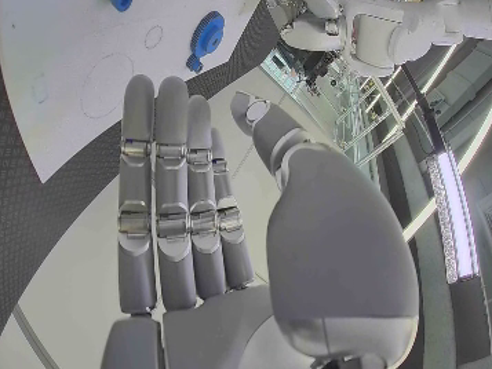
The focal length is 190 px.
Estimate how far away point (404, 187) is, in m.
2.406
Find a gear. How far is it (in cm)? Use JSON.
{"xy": [204, 32], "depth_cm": 22.6}
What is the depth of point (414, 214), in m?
2.076
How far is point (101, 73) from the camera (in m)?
0.127
